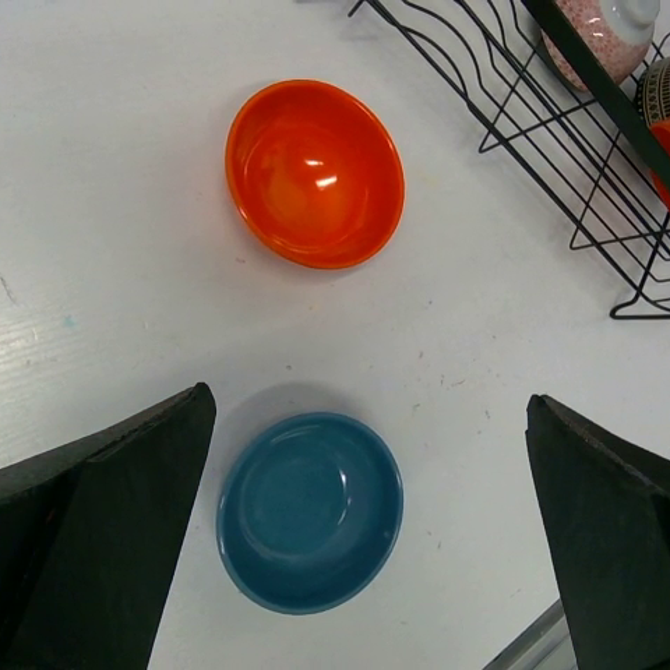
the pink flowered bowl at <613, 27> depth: 43.9 centimetres
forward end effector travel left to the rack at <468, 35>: 39.3 centimetres
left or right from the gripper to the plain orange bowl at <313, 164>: left
